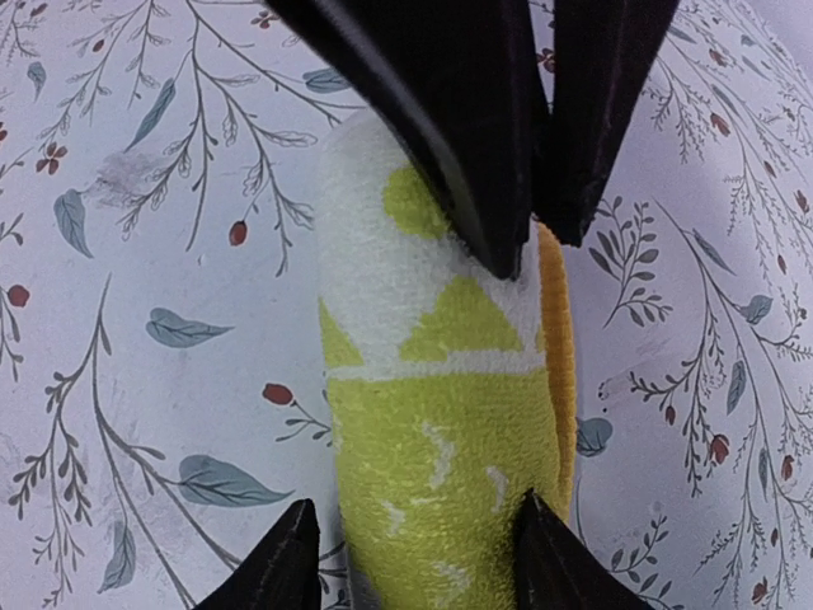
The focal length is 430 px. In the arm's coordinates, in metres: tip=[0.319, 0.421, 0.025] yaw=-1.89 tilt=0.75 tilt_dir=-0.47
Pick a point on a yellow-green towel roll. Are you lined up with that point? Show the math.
Yellow-green towel roll: pixel (432, 420)
Where the gripper would land if lowered vertically: (414, 524)
Offset right in the image: about 0.000 m
Offset up in the image: about 0.025 m
Image right, in the arm's axes = (cos(yaw), sin(yaw)) = (cos(-1.89), sin(-1.89)) = (-0.314, -0.949)
Image up, in the arm's axes = (-sin(yaw), cos(yaw)) = (0.949, -0.314)
Move = offset right * image right + offset up * image up = 0.000 * (-0.314, -0.949) + 0.025 * (0.949, -0.314) = (0.024, -0.008) m
Goal = tip + move = (0.319, 0.421) + (0.024, -0.008) = (0.343, 0.413) m
Distance to move = sqrt(0.024^2 + (-0.008)^2) = 0.025 m
Lined up (within 0.02 m)? 0.025 >= 0.02, so no
